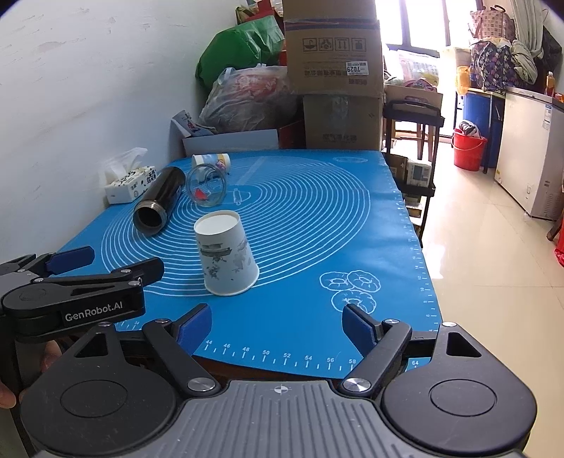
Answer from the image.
am i right that the spot at (272,274) is further from camera than the spot at (121,146)
(Y/N)
N.
am i right that the spot at (507,227) is further from camera than the spot at (427,132)
(Y/N)
N.
am i right that the spot at (189,292) is further from camera than the spot at (149,72)
(Y/N)
N.
What distance is the spot at (142,173) from the camera at? Don't use digits.
Twenty-three inches.
